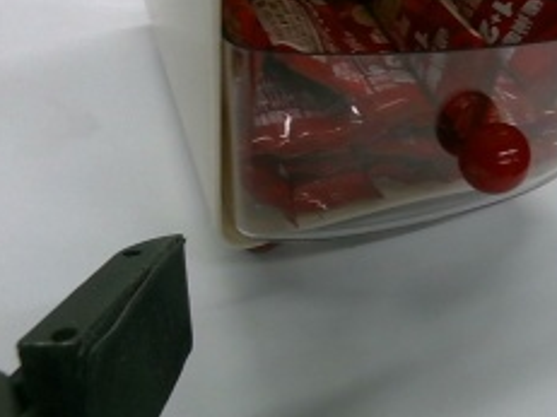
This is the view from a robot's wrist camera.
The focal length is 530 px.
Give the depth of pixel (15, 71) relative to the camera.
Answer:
Approximately 8.9 inches.
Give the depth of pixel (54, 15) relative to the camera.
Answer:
Approximately 10.1 inches.
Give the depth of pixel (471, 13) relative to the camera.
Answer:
Approximately 5.9 inches.
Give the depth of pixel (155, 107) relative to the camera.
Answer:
Approximately 8.5 inches.
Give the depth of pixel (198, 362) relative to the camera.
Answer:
Approximately 5.7 inches.
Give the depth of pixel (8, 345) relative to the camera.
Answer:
Approximately 5.8 inches.
